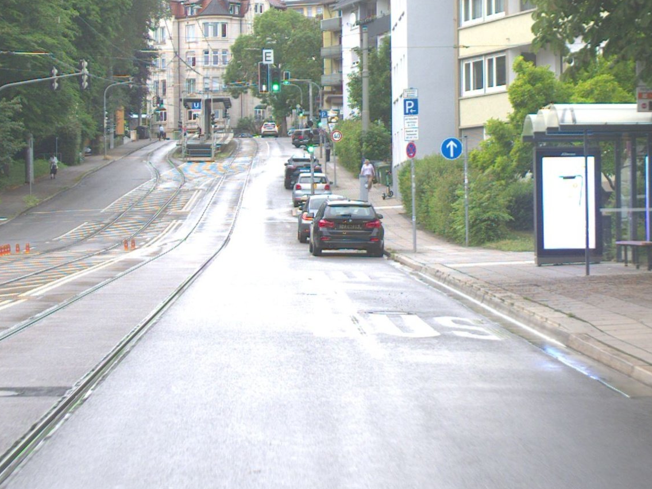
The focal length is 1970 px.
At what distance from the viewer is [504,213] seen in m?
53.4

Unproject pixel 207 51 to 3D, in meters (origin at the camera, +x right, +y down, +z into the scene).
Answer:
(-3.24, -5.25, 53.72)

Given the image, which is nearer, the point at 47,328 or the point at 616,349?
the point at 616,349

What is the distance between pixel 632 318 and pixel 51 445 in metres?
11.8

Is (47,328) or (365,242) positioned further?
(365,242)

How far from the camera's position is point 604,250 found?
36060 millimetres

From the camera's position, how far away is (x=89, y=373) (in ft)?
56.1

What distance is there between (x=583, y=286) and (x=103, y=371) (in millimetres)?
13762

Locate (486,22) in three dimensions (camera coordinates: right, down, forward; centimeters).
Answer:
(633, -869, 7780)

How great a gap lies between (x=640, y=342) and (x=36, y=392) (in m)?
6.79

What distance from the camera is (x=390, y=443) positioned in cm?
1231

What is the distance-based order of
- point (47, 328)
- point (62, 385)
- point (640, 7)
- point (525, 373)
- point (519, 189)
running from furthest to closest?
point (519, 189), point (640, 7), point (47, 328), point (525, 373), point (62, 385)

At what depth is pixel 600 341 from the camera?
1986 centimetres

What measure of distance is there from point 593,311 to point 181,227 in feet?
165

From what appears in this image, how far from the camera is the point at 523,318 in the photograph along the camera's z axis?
83.6ft

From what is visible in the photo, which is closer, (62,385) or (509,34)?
(62,385)

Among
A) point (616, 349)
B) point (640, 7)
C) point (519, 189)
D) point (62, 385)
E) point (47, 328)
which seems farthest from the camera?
point (519, 189)

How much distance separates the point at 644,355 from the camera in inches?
718

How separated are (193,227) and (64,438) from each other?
61322 mm

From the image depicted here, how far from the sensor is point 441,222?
67.5 metres

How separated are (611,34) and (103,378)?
14.8 metres

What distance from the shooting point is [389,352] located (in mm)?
19371

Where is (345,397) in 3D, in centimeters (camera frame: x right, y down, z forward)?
(15, 116, 1507)
